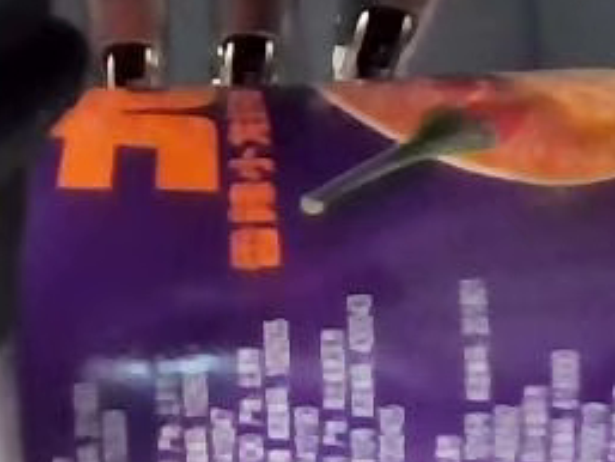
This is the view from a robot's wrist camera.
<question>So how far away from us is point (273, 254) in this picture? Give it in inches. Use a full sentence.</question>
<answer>Seen from the camera, point (273, 254) lies at a depth of 3.6 in.</answer>
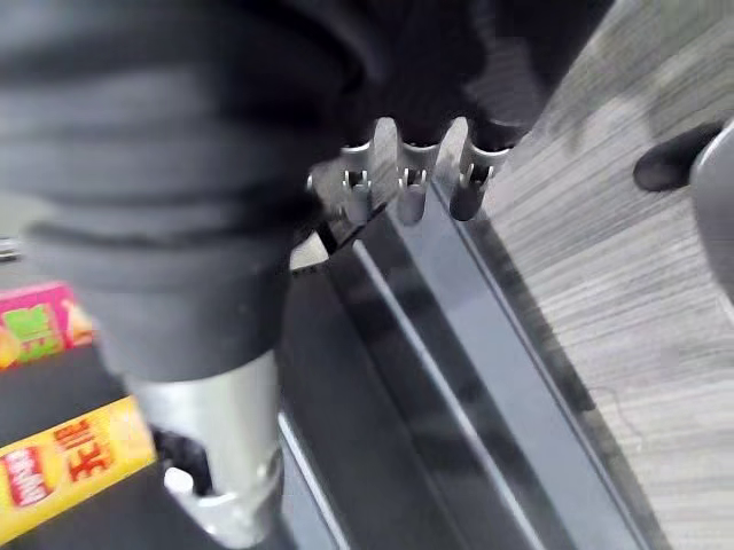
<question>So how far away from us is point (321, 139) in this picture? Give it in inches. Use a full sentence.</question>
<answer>Seen from the camera, point (321, 139) lies at a depth of 2.4 in.</answer>
